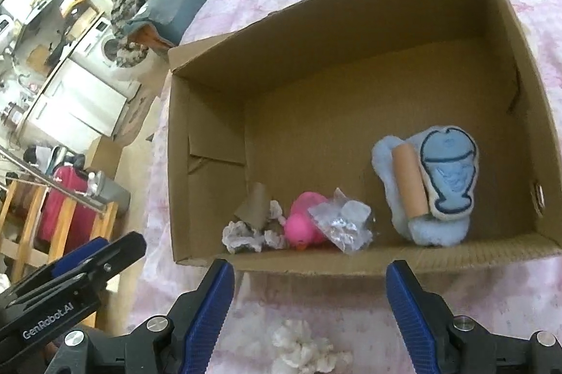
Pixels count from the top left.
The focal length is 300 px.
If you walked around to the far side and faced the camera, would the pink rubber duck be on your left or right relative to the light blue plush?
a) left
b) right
b
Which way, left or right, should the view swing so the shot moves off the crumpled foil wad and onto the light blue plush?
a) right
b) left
a
